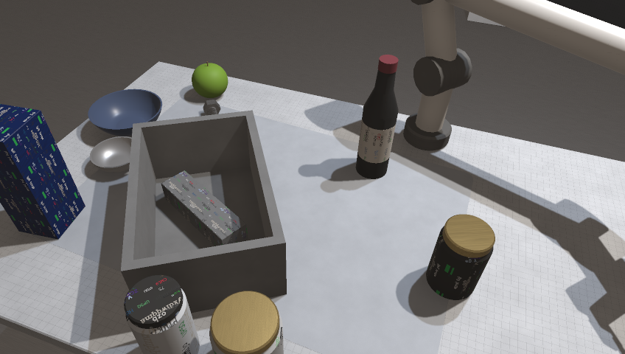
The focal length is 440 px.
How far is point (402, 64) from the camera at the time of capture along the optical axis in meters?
2.568

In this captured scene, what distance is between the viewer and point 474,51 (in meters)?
2.706

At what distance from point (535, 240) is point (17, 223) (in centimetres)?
83.8

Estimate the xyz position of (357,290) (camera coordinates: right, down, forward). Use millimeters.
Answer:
(66, 168, 657)

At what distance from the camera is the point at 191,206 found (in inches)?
28.11

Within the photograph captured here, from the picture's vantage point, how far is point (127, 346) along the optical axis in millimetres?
586

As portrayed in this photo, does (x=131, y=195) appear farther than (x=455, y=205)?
No

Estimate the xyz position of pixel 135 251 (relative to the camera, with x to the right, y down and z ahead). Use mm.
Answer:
(-224, 95, 563)

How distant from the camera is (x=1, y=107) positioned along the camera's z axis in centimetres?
63.0

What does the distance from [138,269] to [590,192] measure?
0.785 m

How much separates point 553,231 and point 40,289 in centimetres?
81.2

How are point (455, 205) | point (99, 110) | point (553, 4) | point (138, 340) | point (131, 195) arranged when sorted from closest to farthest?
point (138, 340) < point (131, 195) < point (553, 4) < point (455, 205) < point (99, 110)

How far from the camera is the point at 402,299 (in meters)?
0.649

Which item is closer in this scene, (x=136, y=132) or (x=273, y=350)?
(x=273, y=350)

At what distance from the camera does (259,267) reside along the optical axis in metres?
0.589

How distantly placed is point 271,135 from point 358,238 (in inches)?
12.34

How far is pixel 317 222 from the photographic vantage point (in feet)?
2.468

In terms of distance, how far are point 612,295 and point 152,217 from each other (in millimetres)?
719

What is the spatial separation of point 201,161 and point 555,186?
66.0cm

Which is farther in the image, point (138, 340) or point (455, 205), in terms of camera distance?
point (455, 205)

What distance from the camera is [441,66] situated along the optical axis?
78.3 cm

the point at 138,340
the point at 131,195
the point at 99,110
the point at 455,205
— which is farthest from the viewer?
the point at 99,110

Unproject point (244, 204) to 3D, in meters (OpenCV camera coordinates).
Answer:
(-0.119, 0.048, 0.773)
